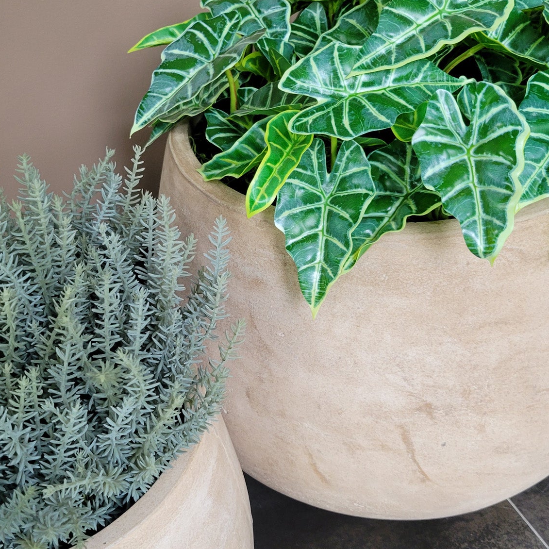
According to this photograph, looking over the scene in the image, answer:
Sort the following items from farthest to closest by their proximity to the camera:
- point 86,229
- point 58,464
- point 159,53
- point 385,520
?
point 159,53 → point 385,520 → point 86,229 → point 58,464

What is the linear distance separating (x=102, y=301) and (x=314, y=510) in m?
0.62

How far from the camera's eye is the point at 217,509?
2.44 feet

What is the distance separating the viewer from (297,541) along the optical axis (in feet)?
3.60

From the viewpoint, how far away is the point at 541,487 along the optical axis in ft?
3.87

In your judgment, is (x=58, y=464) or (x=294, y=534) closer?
(x=58, y=464)

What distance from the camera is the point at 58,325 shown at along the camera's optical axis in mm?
628

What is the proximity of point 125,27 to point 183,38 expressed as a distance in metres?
0.41

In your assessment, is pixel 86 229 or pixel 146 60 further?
pixel 146 60

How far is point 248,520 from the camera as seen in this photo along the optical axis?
853 mm

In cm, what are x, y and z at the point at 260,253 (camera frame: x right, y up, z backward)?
(-2, 2, -79)

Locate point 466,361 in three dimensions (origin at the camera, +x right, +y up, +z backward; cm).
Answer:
(22, -10, -81)

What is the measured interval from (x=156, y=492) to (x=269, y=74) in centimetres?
61

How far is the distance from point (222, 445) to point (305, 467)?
0.20 metres

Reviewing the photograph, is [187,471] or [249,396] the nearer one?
[187,471]

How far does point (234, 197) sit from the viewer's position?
82 cm

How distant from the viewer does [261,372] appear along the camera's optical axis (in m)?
0.87

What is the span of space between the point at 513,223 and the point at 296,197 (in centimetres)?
23

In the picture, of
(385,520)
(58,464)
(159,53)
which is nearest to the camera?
(58,464)

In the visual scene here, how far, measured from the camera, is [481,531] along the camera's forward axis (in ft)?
3.63

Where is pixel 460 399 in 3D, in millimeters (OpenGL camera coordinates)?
(222, -149, -839)

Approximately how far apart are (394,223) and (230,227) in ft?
0.62

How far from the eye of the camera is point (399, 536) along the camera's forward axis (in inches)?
43.4
